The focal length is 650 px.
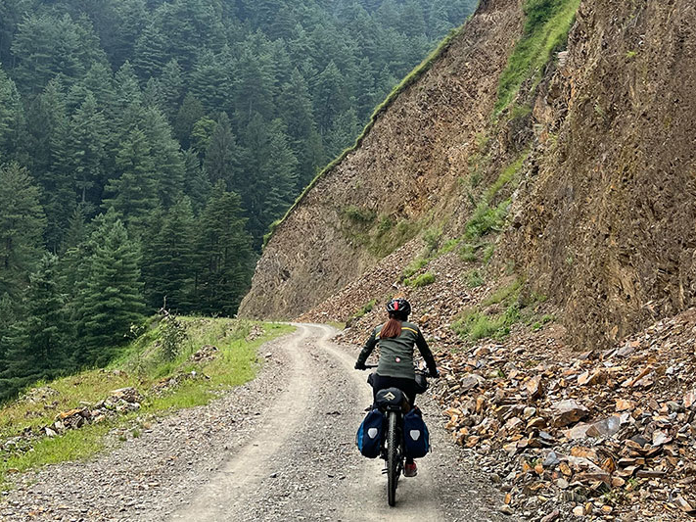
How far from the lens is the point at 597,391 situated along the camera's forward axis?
811 centimetres

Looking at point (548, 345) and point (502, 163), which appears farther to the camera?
point (502, 163)

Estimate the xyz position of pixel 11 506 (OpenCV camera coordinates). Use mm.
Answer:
(-3611, 2635, 6948)

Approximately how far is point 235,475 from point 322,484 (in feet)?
3.79

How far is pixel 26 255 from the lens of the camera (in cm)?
6455

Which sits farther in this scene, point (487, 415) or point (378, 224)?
point (378, 224)

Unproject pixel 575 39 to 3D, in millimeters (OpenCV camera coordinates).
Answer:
(6783, -6611, 19704)

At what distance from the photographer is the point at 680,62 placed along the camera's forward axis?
432 inches

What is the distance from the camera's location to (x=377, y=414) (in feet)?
22.3

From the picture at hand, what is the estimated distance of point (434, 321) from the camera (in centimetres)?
1913

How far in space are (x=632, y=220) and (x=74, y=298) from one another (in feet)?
143

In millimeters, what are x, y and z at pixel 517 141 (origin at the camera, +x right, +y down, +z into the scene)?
(6896, -4866, 26818)

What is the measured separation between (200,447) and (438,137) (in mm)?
32267

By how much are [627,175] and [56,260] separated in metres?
48.5

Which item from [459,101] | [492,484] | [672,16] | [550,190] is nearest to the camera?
[492,484]

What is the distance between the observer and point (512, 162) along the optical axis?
2659 cm

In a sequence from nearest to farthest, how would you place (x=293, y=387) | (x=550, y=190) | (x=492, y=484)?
(x=492, y=484), (x=293, y=387), (x=550, y=190)

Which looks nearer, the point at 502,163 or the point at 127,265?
the point at 502,163

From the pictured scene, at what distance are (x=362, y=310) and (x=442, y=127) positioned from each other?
16179mm

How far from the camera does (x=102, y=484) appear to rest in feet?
25.3

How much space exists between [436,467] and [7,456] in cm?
581

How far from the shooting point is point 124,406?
11.7 meters

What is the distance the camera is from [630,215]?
11.3m
